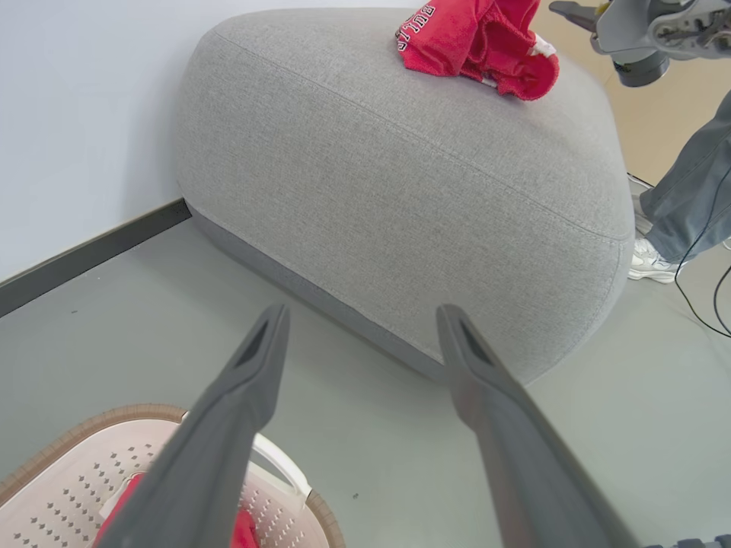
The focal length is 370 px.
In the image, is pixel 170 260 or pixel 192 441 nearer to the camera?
pixel 192 441

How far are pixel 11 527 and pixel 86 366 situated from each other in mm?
232

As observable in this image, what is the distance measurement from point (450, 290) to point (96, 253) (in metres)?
0.49

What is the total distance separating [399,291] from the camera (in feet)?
1.38

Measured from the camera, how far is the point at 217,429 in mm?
66

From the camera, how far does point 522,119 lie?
1.247 feet

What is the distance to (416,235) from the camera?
1.225 ft

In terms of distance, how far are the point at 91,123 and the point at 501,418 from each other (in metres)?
0.52

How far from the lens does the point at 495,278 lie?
0.36 metres

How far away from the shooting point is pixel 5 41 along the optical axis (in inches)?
11.88

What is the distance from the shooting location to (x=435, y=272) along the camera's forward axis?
386 millimetres

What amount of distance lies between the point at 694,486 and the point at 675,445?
0.07m

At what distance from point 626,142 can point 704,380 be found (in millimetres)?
1122

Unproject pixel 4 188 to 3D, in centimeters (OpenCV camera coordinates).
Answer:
(-37.5, -8.9, 37.4)

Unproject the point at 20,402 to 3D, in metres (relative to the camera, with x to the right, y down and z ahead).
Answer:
(-0.370, 0.138, 0.393)

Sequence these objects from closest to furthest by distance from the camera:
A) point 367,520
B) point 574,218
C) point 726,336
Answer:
point 574,218, point 367,520, point 726,336

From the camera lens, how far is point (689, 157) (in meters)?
0.95

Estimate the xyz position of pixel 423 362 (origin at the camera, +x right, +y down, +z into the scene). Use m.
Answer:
(0.076, 0.117, 0.495)

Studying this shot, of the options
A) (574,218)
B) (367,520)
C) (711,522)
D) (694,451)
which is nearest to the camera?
(574,218)

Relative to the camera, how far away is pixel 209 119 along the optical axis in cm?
41.7

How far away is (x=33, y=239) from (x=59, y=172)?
9.1cm

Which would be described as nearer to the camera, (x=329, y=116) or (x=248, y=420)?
(x=248, y=420)

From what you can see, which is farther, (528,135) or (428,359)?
(428,359)
